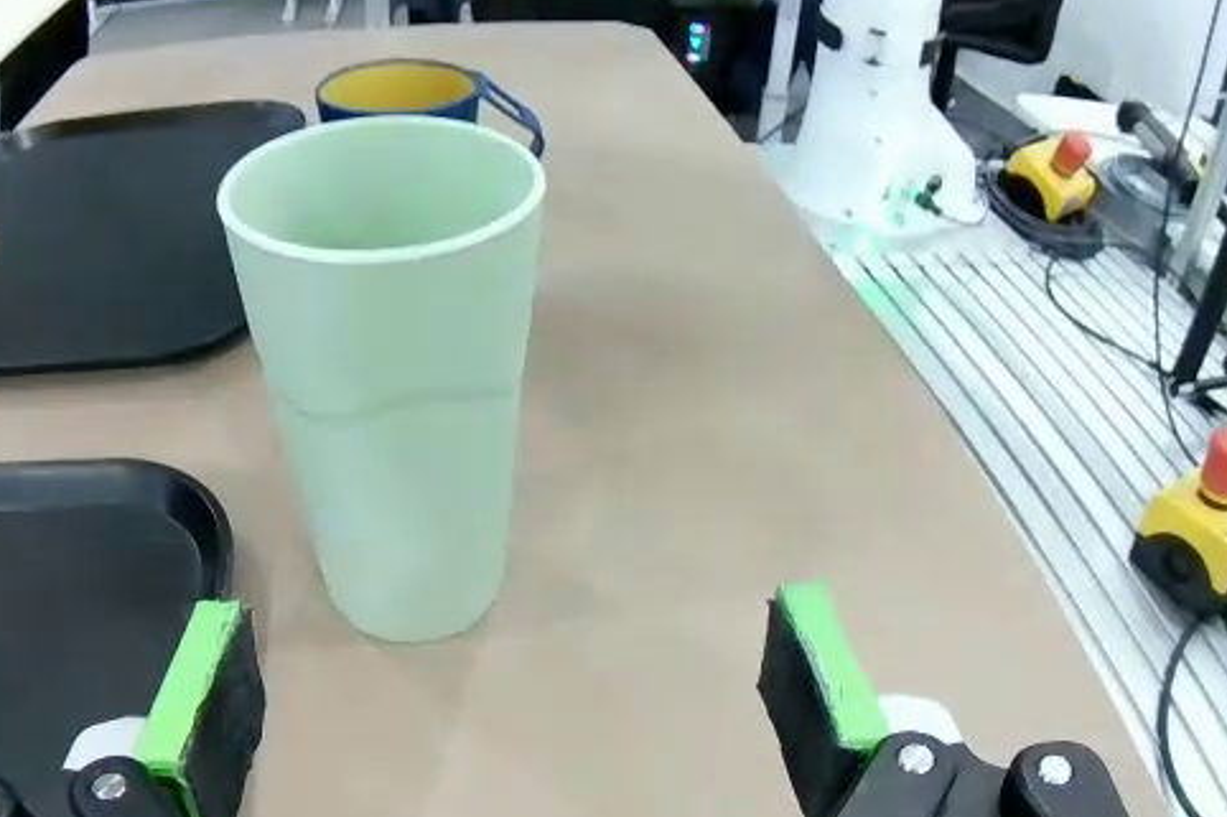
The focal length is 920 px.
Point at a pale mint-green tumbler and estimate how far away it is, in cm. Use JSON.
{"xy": [400, 479], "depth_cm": 25.2}
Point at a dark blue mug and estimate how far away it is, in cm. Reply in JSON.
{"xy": [400, 85], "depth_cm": 45.5}
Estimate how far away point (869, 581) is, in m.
0.329
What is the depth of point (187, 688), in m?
0.109
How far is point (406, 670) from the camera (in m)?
0.300
